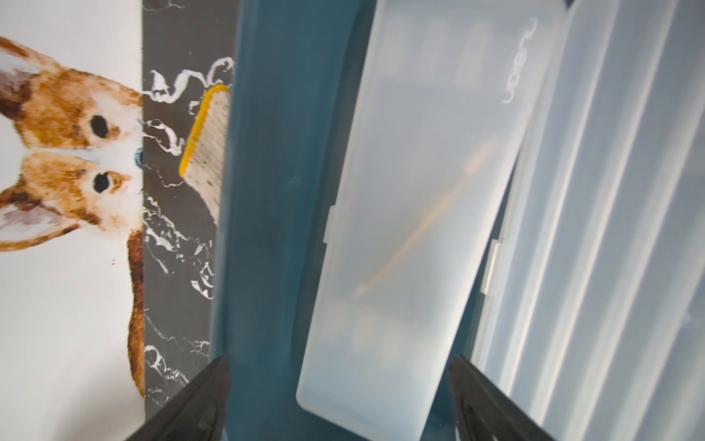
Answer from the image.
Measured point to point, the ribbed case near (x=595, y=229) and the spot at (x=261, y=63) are 0.144 meters apart.
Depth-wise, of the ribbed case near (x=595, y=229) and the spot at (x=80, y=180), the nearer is the ribbed case near (x=595, y=229).
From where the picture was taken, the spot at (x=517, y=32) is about 0.097 meters away.
